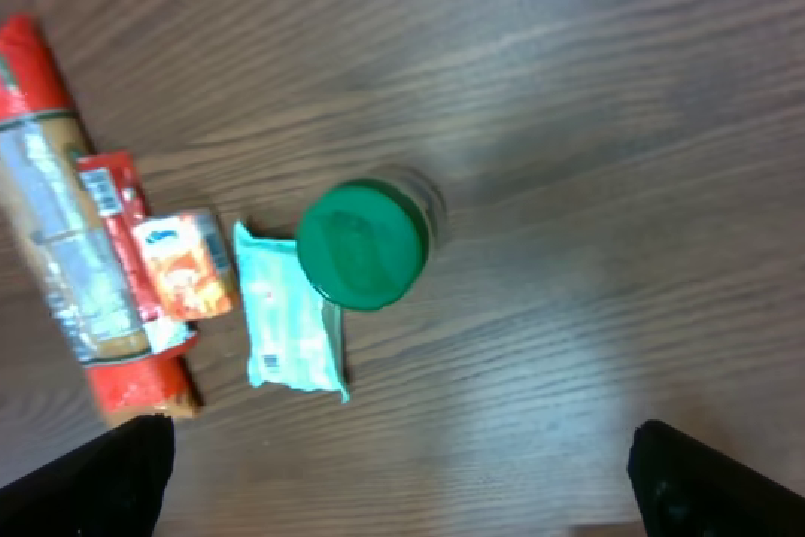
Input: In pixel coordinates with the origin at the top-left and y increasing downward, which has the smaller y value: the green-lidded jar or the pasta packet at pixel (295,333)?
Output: The green-lidded jar
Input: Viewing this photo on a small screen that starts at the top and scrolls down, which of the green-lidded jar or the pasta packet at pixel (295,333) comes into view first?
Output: The green-lidded jar
